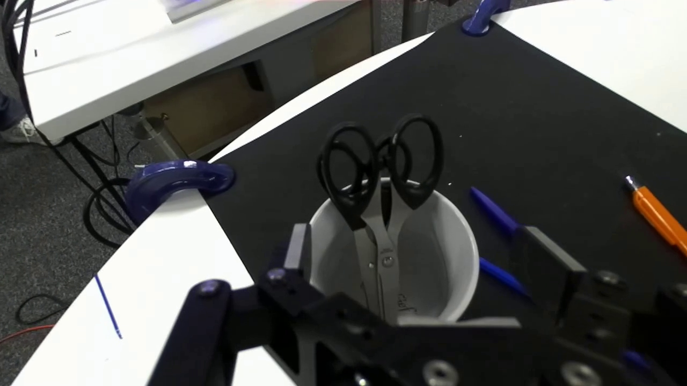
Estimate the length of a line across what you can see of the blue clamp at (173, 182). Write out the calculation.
Actual size: about 9.0 cm
Opposite edges: (126, 201), (221, 164)
Size in pixels = sqrt((221 - 126)^2 + (201 - 164)^2) = 102 px
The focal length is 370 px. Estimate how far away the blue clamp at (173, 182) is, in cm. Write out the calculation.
Distance = focal length * actual size / size in pixels = 370 * 9.0 / 102 = 32.6 cm
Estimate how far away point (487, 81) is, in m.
0.376
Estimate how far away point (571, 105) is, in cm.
34.8
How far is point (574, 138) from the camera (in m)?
0.328
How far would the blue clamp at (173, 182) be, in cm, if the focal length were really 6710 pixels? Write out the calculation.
Distance = focal length * actual size / size in pixels = 6710 * 9.0 / 102 = 592.1 cm
